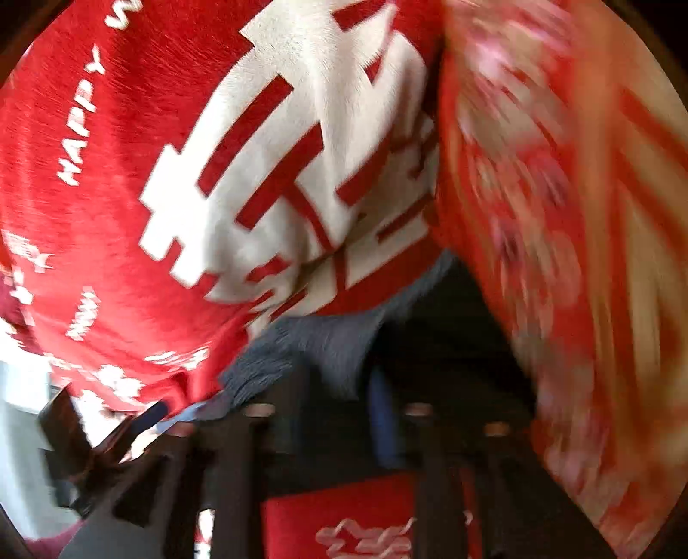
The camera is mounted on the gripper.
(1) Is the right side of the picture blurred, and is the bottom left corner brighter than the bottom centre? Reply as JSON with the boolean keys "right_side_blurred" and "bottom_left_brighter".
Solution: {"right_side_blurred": true, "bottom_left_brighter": true}
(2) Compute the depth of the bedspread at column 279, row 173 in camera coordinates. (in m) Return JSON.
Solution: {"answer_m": 0.19}
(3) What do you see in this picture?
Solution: A dark piece of cloth lies by your gripper's fingers, among red fabrics printed with white lettering, a large character and gold and floral patterns.
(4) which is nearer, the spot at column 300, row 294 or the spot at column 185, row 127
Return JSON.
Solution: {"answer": "spot at column 185, row 127"}
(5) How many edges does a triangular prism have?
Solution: Nine
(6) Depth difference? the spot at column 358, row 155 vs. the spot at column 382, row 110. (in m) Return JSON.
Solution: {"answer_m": 0.03}
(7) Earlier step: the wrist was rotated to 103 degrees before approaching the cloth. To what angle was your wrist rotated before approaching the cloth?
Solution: 103 degrees
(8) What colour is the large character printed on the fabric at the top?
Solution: White or cream
